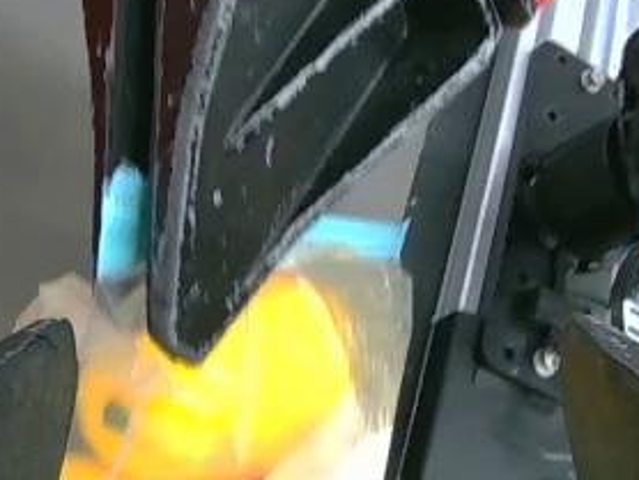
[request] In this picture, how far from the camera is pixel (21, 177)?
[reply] 0.342 m
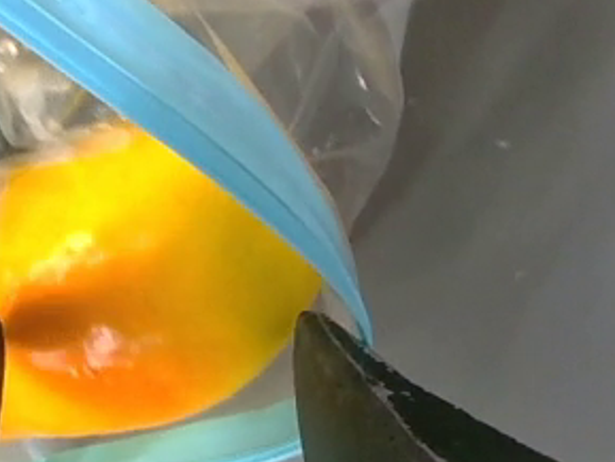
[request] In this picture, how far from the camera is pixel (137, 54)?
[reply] 0.102 m
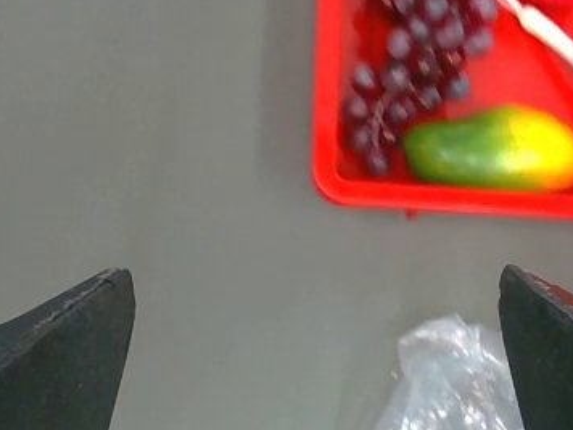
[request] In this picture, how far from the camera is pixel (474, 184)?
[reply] 0.405 m
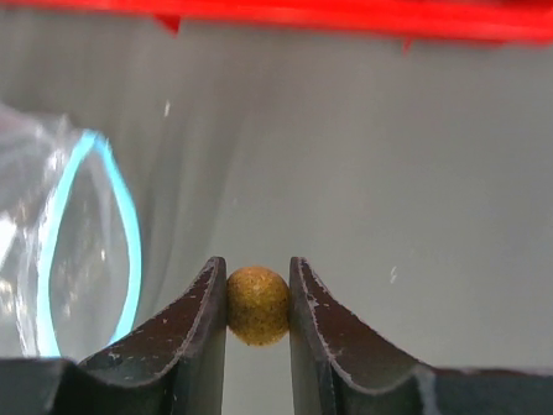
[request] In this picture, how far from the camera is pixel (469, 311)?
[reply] 0.296 m
